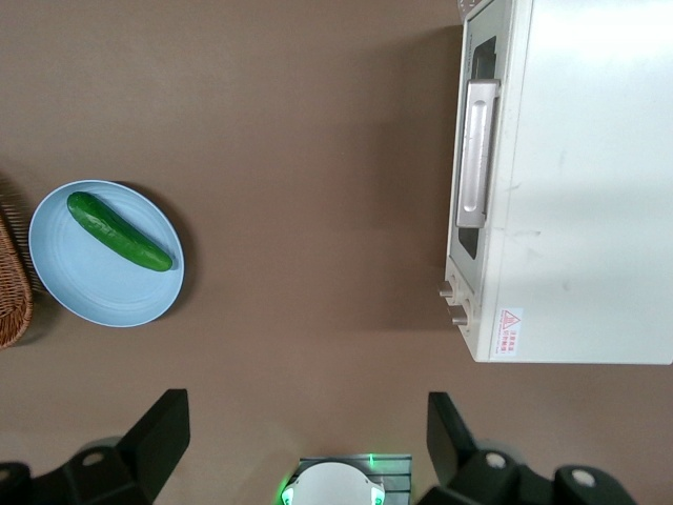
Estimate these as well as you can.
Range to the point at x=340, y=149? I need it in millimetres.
556 millimetres
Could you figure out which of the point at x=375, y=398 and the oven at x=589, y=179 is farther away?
The point at x=375, y=398
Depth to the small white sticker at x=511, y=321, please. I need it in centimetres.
40.3 centimetres
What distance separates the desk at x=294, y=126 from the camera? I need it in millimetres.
548 millimetres
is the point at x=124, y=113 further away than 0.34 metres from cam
Yes
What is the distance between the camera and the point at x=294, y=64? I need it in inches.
20.6 inches
